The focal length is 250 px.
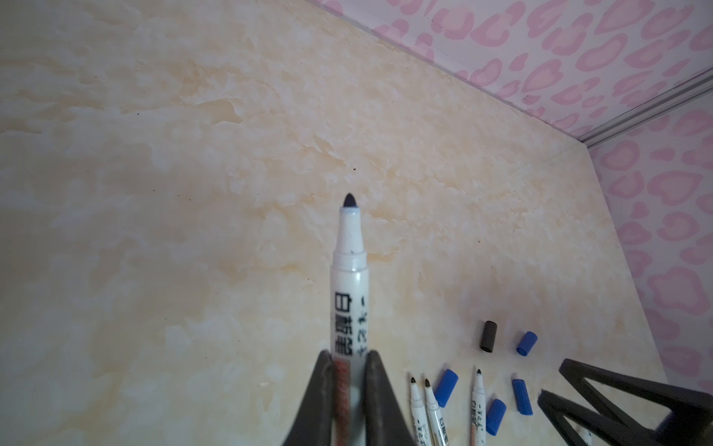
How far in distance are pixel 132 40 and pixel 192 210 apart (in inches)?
6.97

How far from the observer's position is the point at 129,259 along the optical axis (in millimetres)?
196

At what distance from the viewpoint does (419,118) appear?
40.0 centimetres

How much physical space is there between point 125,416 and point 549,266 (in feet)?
1.861

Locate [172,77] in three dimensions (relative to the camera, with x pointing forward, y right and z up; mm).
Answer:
(253, -178, 138)

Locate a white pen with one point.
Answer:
(349, 289)

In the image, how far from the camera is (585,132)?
0.673 metres

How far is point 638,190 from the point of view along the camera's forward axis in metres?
0.601

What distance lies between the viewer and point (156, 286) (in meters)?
0.198

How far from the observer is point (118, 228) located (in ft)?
0.653

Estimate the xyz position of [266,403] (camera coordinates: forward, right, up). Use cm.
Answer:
(20.6, -6.6, -13.9)

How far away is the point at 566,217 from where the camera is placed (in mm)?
505

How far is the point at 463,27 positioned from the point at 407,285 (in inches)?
17.33

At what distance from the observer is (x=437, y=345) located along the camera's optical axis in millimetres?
291

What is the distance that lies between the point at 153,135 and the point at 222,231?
105 millimetres

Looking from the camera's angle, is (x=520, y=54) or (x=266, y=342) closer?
(x=266, y=342)

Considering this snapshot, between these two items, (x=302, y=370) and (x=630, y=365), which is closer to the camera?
(x=302, y=370)
